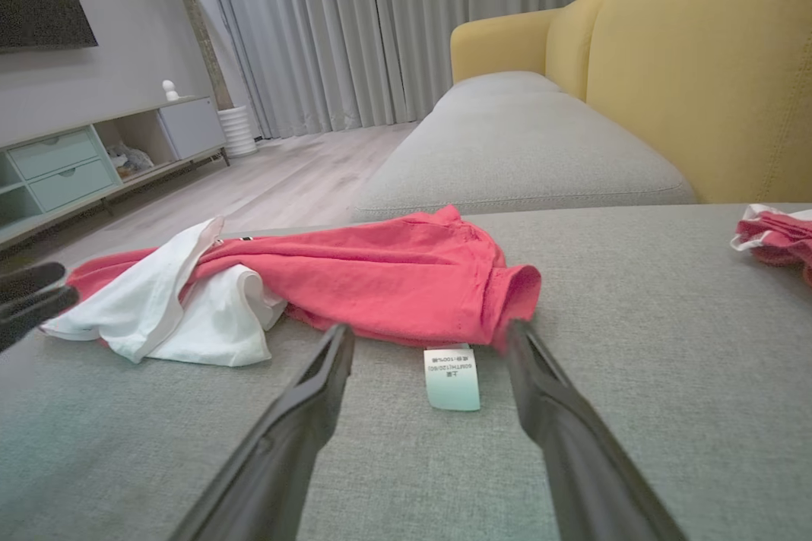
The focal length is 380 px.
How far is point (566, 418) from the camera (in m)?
0.07
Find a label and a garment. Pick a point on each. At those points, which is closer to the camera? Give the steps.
Label: pixel (452, 378), depth ≈ 18.3 cm
Garment: pixel (378, 273), depth ≈ 24.6 cm
Comparison: 18.3 < 24.6
Closer: label
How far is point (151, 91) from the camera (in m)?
2.54
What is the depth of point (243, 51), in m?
3.31
